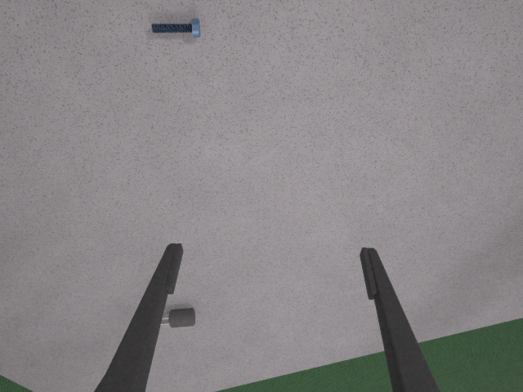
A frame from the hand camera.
To be level with the charger at column 180, row 318, the gripper must still advance 109mm.
Considering pixel column 431, row 287 and the bolt at column 178, row 28, the one nearest the gripper tips turns out to be the bolt at column 178, row 28.
Of pixel column 28, row 106 and pixel column 260, row 143, the one the claw is nearest to is pixel column 260, row 143.
The lateral move that lines the hand up with the charger at column 180, row 318 is 107mm to the left.
